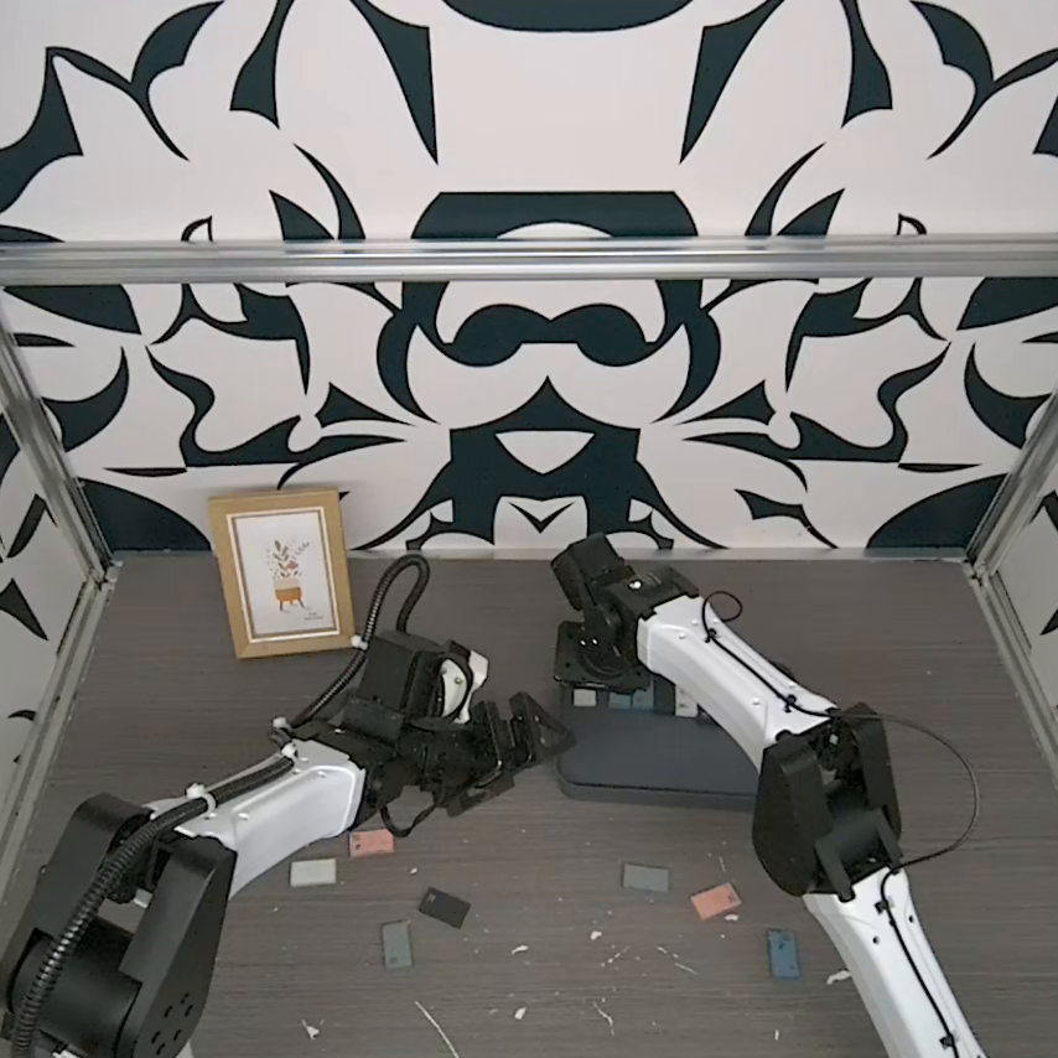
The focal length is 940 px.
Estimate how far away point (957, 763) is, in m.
0.64
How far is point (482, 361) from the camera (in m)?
1.05
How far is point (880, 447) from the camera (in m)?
1.15
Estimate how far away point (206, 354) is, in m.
1.04
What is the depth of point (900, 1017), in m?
0.67
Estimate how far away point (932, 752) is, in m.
0.65
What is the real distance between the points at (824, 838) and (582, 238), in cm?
63.2
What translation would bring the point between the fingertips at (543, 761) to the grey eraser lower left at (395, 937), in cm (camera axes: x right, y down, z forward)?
-14.1, 16.9, 0.1
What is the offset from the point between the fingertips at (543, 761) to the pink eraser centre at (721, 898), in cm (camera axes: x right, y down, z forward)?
17.7, 13.9, 2.8
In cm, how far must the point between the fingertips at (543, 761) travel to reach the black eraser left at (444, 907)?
18.0
